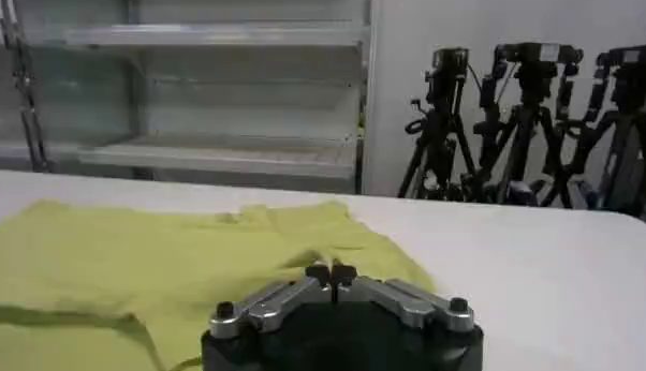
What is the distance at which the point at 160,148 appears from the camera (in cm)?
121.5

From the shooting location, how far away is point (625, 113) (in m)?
1.034

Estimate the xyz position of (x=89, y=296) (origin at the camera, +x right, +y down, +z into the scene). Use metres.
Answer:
(-0.193, 0.092, 0.287)

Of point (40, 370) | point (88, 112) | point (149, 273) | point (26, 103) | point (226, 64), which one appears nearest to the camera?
point (40, 370)

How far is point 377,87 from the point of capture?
142.0 cm

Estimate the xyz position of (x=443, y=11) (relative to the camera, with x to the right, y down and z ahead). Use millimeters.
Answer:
(459, -661, 1364)

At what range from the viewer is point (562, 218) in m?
0.502

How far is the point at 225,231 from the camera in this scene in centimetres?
42.8

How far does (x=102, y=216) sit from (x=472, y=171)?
100.6cm

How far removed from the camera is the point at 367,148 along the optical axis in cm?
146.2

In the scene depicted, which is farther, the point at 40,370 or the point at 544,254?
the point at 544,254

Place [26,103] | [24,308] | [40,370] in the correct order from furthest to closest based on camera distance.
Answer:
[26,103] > [24,308] > [40,370]

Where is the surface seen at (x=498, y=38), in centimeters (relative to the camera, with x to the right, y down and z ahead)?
(67.7, -56.8, 138.2)

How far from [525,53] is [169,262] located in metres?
1.091

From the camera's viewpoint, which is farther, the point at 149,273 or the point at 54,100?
the point at 54,100

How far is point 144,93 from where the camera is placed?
4.727 feet

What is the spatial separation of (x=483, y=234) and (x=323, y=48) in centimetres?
104.9

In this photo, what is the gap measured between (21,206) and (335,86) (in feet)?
3.414

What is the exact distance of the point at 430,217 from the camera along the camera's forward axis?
0.493m

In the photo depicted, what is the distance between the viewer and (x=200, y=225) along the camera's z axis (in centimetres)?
44.0

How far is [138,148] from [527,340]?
1.254 metres

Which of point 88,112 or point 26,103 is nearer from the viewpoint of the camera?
point 26,103

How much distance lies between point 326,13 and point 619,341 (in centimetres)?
129.9
